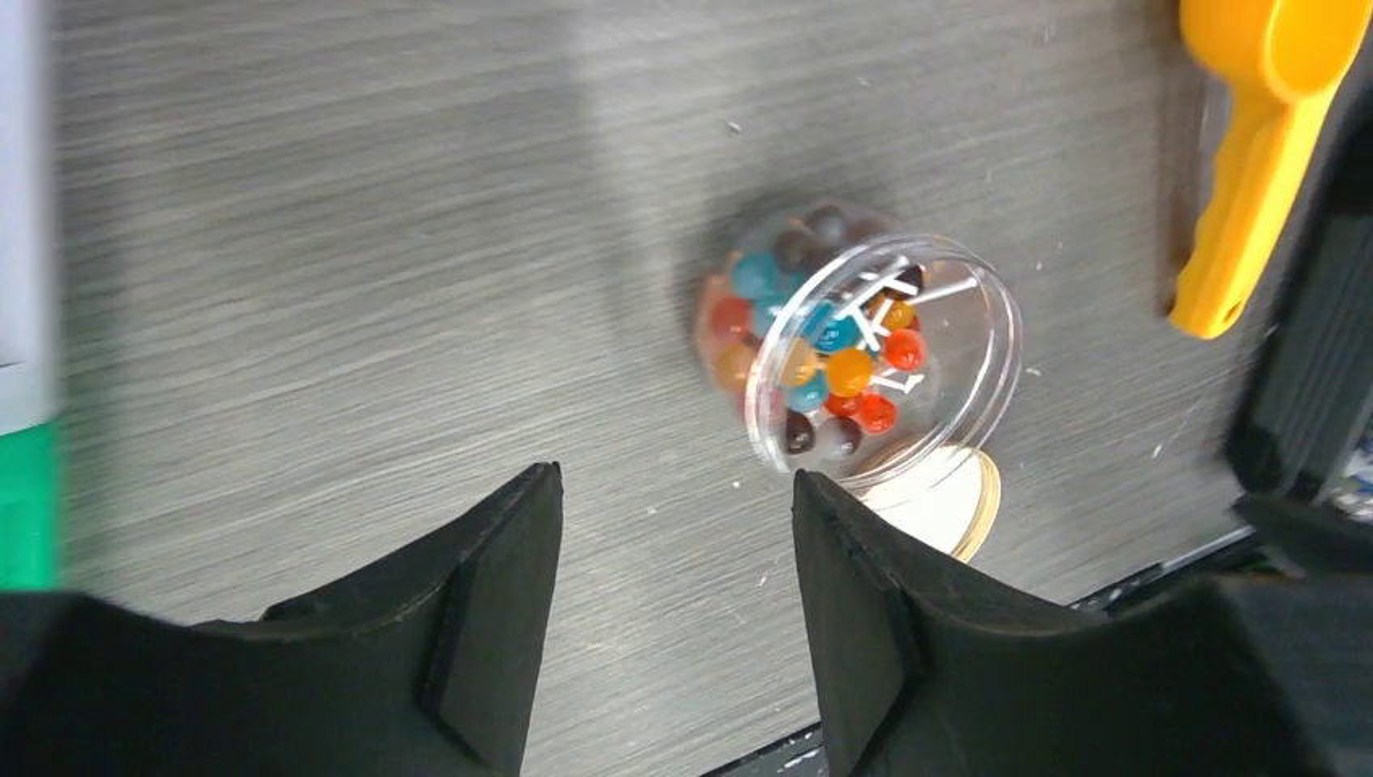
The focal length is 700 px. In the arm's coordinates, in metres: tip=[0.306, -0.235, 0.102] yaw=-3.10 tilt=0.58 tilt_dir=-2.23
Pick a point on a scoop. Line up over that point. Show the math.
Scoop: at (1275, 47)
Spot straight below the gripper: (574, 343)
Gap right in the image ≈ 0.219 m
Gap up in the image ≈ 0.085 m
Image right, in the arm's axes = (cos(yaw), sin(yaw)) = (cos(-3.10), sin(-3.10)) = (-0.999, -0.042)
Image up, in the arm's axes = (-sin(yaw), cos(yaw)) = (0.042, -0.999)
Move = gap right × image right + gap up × image up = 0.219 × (-0.999, -0.042) + 0.085 × (0.042, -0.999) = (-0.215, -0.094) m
Goal = tip + move = (0.306, -0.235) + (-0.215, -0.094) = (0.091, -0.329) m
Length of the move = √((-0.215)² + (-0.094)²) = 0.235 m
Lined up before moving (within 0.02 m)? 0.235 ≥ 0.02, so no
